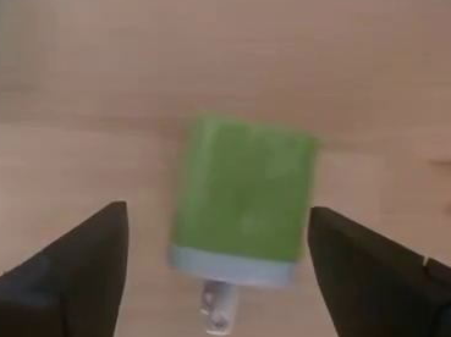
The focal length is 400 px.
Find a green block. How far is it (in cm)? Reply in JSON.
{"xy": [242, 193], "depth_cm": 10.4}
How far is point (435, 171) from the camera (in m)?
0.138
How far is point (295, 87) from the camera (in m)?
0.131
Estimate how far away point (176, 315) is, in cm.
13.2
